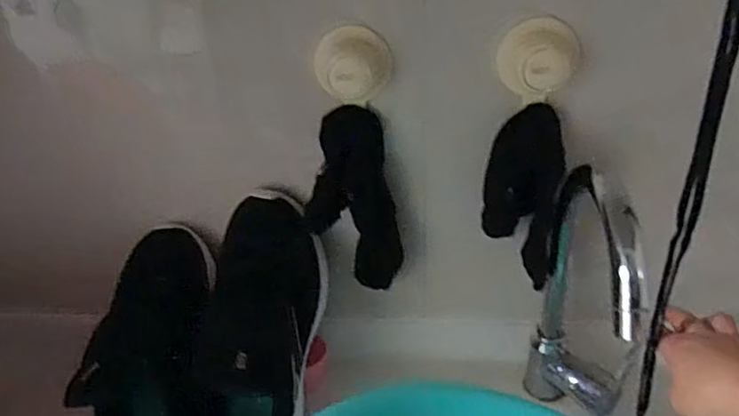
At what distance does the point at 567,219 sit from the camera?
0.538 meters

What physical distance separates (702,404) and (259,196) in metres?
0.414

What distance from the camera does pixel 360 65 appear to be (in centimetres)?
51.8

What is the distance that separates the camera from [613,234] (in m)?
0.396

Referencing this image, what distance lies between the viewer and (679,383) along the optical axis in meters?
0.448

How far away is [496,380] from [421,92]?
0.338m

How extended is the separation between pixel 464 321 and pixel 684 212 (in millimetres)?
278

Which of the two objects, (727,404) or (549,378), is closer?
(727,404)

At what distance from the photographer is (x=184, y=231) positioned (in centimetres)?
61.6

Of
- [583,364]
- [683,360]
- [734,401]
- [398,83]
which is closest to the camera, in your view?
[734,401]

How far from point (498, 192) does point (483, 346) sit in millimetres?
197

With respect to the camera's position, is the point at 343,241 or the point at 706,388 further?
the point at 343,241

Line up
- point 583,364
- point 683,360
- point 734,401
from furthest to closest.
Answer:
point 583,364
point 683,360
point 734,401

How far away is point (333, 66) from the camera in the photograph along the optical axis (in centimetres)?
51.6

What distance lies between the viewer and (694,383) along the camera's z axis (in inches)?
16.87

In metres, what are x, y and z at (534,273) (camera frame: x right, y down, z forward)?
(0.163, 0.065, 0.577)

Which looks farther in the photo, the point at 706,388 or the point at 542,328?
the point at 542,328

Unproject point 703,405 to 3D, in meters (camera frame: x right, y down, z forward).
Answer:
(0.238, 0.141, 0.416)

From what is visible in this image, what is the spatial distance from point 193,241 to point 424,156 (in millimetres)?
259

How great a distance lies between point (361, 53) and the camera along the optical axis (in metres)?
0.513

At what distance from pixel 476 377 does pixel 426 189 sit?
0.763ft

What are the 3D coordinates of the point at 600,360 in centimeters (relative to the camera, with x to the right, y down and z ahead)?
(23.1, 15.2, 58.2)

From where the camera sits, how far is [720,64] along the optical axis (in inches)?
14.64
